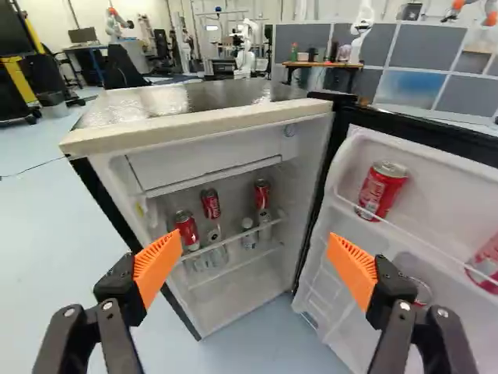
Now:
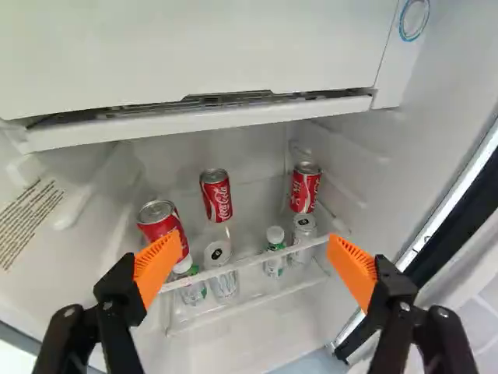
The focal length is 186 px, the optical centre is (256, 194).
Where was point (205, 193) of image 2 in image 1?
[204, 203]
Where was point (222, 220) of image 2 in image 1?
[215, 217]
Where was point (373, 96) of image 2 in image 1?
[281, 156]
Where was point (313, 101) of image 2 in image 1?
[254, 163]
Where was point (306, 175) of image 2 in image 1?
[260, 188]
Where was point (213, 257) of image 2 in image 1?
[212, 238]
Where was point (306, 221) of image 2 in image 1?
[265, 213]
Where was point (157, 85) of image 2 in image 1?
[195, 171]
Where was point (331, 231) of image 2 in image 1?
[278, 217]
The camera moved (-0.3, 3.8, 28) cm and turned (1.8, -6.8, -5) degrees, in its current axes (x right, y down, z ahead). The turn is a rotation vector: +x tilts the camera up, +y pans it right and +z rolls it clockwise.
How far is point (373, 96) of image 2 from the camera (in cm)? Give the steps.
Same point in image 1: (281, 156)
Lens distortion: small
With the camera's turn undone = (281, 156) rotated by (-1.8, 6.8, 5) degrees = (307, 165)
Disparity in y = 165 - 96 = 69 px
Pixels from centre = 165 - 194 = -29 px
Depth = (focal length * move down - pixels from centre * move ahead) / disparity = (186 * 3.8 - (-29) * 28) / 69 = (706.8 - (-812)) / 69 = 1518.8 / 69 = 22.0 cm
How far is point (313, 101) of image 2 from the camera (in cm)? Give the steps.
Same point in image 1: (254, 163)
Lens distortion: small
With the camera's turn undone = (254, 163) rotated by (-1.8, 6.8, 5) degrees = (279, 170)
Disparity in y = 170 - 101 = 69 px
Pixels from centre = 170 - 194 = -24 px
Depth = (focal length * move down - pixels from centre * move ahead) / disparity = (186 * 3.8 - (-24) * 28) / 69 = (706.8 - (-672)) / 69 = 1378.8 / 69 = 20.0 cm
